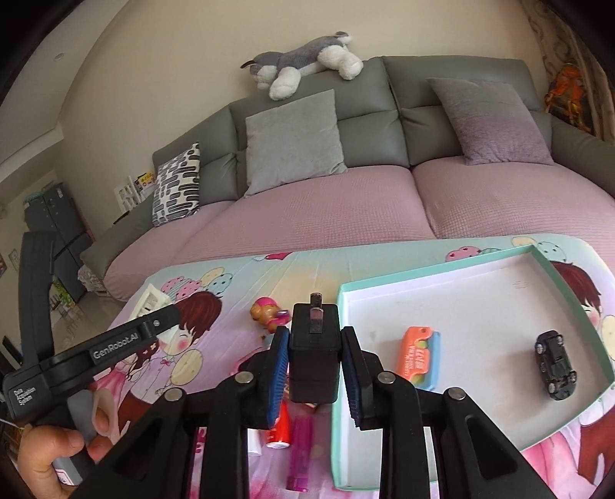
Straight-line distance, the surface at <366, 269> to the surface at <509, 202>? ~14.4 inches.
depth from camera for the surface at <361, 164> ~32.2 inches.
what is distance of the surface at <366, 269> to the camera ~13.5 inches.
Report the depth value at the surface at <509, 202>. ~13.9 inches.
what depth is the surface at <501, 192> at ~15.2 inches.
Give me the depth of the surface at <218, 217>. ~31.7 inches.
